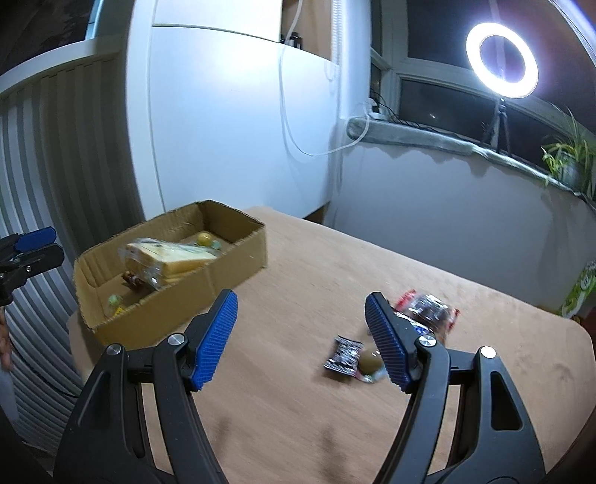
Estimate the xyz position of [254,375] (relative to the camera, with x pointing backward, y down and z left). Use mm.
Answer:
(-181, 128, 41)

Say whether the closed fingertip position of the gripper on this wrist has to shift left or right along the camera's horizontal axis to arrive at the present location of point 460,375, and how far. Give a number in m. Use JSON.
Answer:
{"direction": "right", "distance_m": 0.057}

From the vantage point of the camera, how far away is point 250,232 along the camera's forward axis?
32.2cm

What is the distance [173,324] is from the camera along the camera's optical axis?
20.9 centimetres

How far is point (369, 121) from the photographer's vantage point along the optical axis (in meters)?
0.65

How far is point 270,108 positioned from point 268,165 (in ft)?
0.45

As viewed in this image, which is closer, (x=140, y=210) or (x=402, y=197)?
(x=140, y=210)

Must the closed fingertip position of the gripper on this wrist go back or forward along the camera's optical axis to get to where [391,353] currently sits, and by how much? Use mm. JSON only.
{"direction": "back", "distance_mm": 54}

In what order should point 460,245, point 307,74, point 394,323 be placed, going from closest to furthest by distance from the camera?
point 394,323 → point 307,74 → point 460,245

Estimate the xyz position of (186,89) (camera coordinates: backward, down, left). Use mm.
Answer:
(-283, -239, 184)

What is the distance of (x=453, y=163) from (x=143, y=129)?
2.475 feet

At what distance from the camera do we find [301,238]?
0.39 meters

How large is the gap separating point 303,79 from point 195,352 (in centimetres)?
63.2

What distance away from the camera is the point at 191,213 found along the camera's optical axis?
36.6 cm

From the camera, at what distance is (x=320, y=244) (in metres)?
0.38

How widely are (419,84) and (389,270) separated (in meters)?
1.34

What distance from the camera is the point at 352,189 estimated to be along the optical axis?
79.0 cm

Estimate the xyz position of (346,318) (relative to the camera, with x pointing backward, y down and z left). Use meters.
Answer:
(-0.246, 0.093, -0.054)

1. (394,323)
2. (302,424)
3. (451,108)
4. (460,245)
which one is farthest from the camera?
(451,108)

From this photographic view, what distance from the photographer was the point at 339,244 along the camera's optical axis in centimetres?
37.3

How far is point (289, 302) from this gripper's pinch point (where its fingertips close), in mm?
143

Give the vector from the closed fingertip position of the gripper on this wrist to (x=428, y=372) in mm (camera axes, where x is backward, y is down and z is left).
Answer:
(74, 7, -40)

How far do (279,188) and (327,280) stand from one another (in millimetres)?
356

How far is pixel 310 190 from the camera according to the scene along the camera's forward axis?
0.72 m

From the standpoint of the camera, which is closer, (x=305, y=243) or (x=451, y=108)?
(x=305, y=243)

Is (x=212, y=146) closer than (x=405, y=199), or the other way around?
(x=212, y=146)

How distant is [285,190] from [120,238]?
439 millimetres
